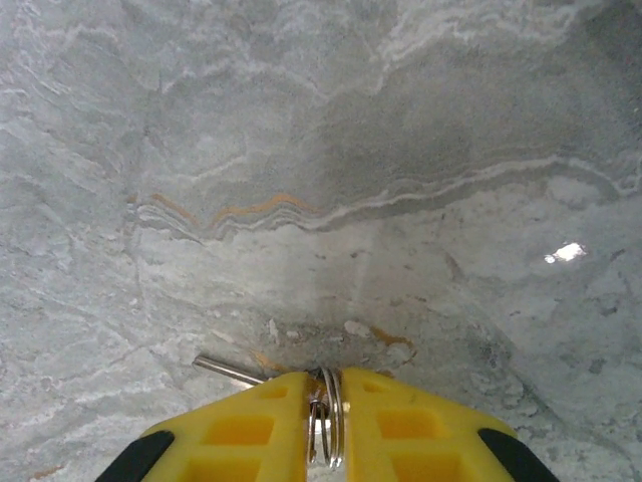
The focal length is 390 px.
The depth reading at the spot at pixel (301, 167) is 8.9 centimeters.
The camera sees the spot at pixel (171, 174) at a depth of 9.5 centimeters.
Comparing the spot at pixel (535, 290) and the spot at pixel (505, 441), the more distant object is the spot at pixel (535, 290).
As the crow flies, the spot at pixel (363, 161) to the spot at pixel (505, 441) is 5.9 centimeters.
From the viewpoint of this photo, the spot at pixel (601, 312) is 8.2 centimeters away.
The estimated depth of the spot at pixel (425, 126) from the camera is 8.3 centimeters.
